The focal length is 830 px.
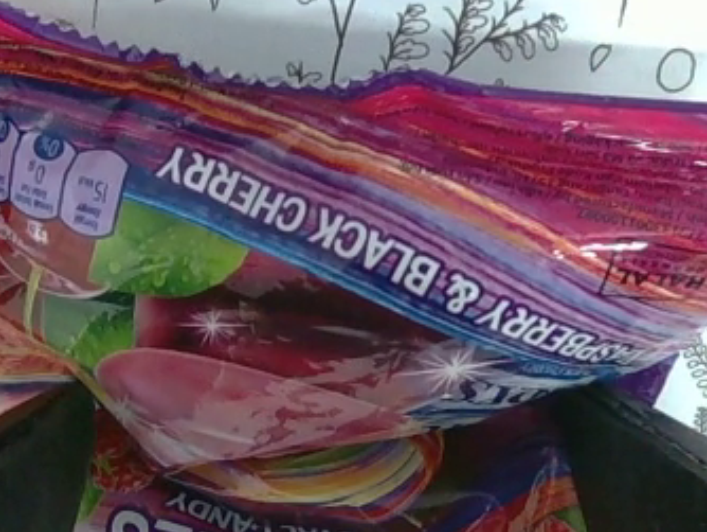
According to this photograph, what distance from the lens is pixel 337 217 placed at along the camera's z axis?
3.97 inches

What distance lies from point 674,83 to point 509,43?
0.026 meters

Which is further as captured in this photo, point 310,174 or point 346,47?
point 346,47

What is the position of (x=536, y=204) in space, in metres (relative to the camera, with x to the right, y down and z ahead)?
(0.022, -0.007, 0.100)

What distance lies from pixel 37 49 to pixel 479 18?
6.4 cm

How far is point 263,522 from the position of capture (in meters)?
0.128

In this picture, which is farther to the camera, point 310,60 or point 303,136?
point 310,60

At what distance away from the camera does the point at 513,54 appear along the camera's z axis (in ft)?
0.424

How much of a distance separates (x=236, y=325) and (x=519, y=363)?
38mm

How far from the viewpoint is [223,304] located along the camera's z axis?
0.361 ft

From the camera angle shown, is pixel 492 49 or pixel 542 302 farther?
pixel 492 49

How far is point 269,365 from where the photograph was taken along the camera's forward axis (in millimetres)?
112

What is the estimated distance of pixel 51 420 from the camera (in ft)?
0.410

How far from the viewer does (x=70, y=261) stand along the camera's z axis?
111mm

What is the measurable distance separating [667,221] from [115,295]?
7.2 centimetres

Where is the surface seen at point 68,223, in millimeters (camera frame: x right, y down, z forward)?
(-37, -6, 108)

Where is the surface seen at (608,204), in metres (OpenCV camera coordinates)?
(0.030, -0.007, 0.100)

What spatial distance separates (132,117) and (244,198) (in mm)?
18

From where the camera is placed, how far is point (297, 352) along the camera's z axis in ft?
0.366

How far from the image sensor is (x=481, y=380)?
11.2 centimetres

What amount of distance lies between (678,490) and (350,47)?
80 mm
